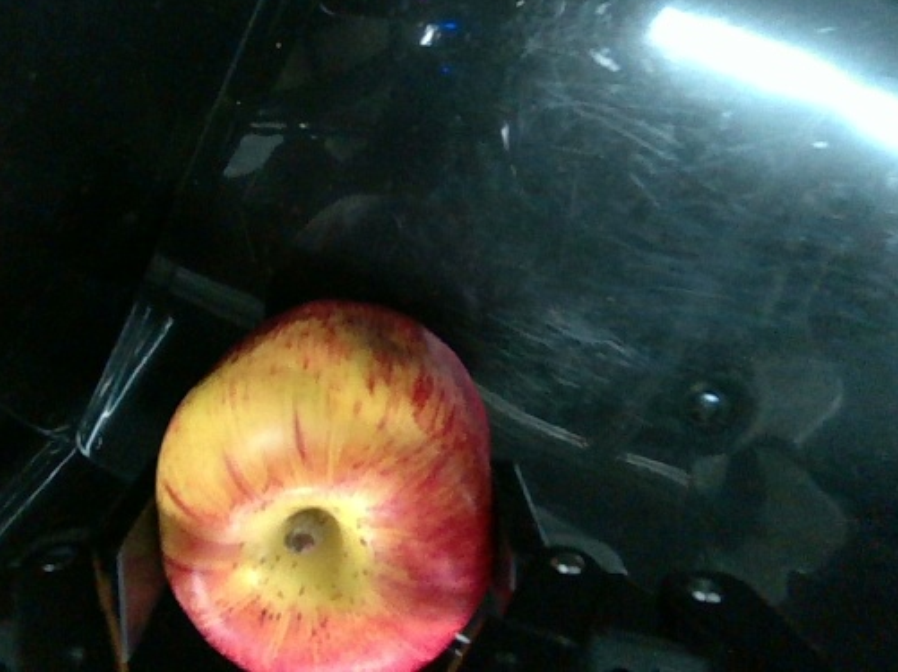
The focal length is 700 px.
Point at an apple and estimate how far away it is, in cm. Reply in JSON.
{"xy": [323, 465], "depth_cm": 12.2}
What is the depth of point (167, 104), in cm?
14.3
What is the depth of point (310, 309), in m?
0.154
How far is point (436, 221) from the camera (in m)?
0.175
